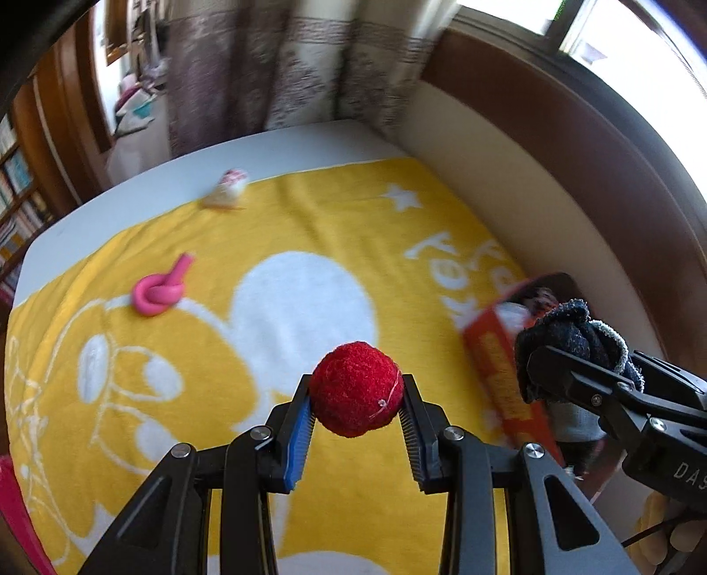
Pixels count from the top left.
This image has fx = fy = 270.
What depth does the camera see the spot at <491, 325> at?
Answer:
22.2cm
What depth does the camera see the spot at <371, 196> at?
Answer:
34.5cm
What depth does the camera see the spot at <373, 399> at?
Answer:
9.5cm
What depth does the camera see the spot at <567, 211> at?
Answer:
24.8cm
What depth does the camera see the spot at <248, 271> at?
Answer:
26.2cm
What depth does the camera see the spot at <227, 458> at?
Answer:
6.3cm
